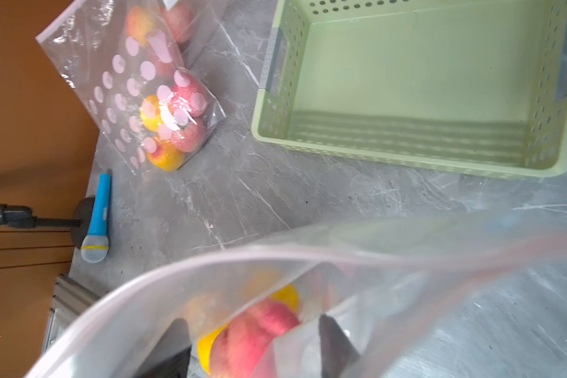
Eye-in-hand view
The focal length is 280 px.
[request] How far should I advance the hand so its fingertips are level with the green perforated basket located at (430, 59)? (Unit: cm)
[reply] 30.4 cm.
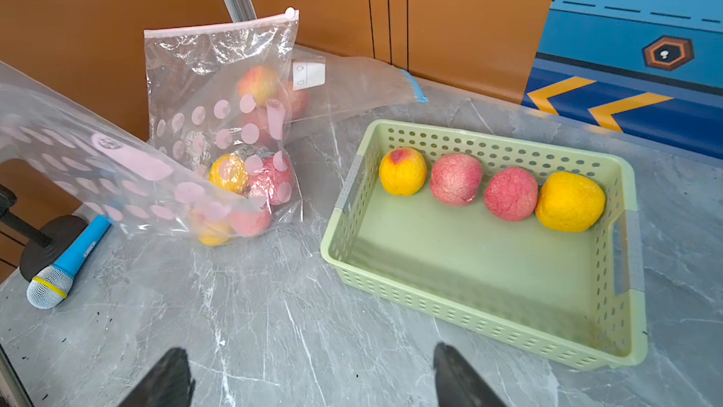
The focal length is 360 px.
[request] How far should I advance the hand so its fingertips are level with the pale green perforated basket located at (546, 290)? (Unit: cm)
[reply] 24.2 cm.
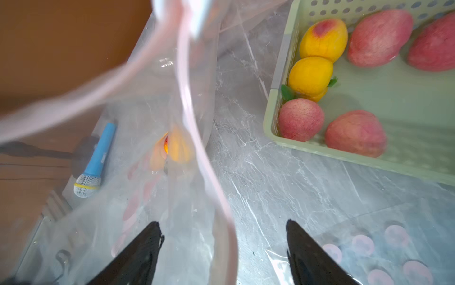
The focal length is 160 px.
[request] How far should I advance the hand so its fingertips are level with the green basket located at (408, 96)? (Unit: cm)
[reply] 16.7 cm.
